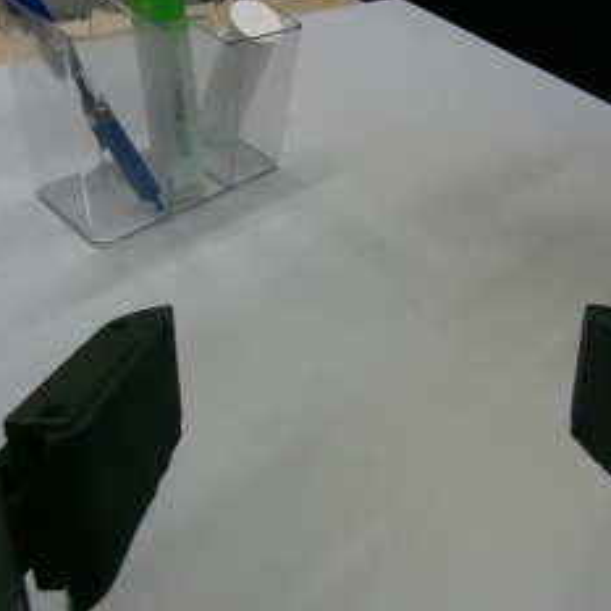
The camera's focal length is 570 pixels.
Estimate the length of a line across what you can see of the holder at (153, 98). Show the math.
Real span ≈ 13.1 cm
Edge pixels: (20, 117), (285, 110)
Span in pixels = sqrt((285 - 20)^2 + (117 - 110)^2) = 265 px
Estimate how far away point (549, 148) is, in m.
0.436
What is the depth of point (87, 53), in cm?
20.9
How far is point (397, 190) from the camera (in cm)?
35.6
